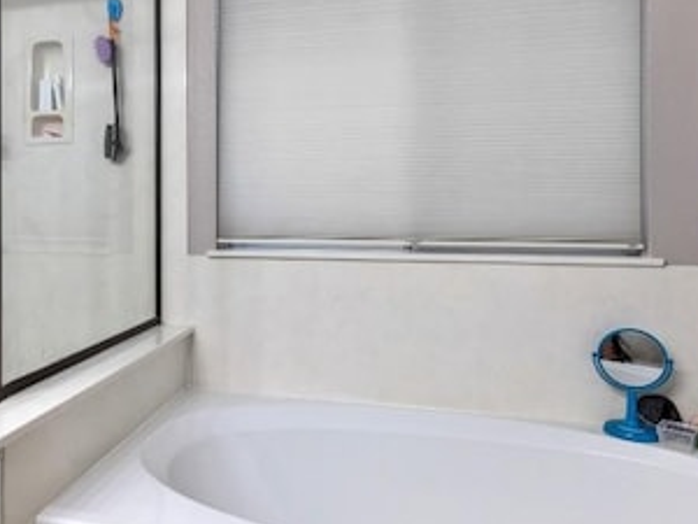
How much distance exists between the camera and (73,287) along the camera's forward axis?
1.47m

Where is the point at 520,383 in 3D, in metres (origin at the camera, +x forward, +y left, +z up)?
(1.92, -0.44, -0.32)

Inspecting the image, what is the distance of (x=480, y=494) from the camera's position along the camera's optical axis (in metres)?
1.80

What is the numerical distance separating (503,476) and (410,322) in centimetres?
45

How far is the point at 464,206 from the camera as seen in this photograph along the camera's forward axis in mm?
1930

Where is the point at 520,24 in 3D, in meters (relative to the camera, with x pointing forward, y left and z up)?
(1.87, -0.46, 0.67)

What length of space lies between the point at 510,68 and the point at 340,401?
108 centimetres

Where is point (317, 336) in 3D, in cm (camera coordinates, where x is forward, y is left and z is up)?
(195, 11, -22)

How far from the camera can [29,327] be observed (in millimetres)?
1272

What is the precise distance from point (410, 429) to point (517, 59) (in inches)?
42.1

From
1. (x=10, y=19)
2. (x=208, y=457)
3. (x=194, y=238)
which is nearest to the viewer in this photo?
(x=10, y=19)

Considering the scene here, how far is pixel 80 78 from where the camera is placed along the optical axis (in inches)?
58.3

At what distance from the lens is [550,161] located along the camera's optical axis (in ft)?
6.23

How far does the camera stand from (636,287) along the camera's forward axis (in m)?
1.87

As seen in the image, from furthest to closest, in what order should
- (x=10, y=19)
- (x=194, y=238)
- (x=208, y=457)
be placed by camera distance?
(x=194, y=238), (x=208, y=457), (x=10, y=19)

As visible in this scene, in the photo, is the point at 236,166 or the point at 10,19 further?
the point at 236,166

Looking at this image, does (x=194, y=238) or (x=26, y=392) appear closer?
(x=26, y=392)

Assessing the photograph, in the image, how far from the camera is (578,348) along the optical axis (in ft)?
6.22

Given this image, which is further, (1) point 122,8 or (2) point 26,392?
(1) point 122,8

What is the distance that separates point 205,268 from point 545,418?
3.43 feet

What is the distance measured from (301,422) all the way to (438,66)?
1.09 m

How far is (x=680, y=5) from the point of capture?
181cm

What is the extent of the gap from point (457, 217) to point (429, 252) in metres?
0.13
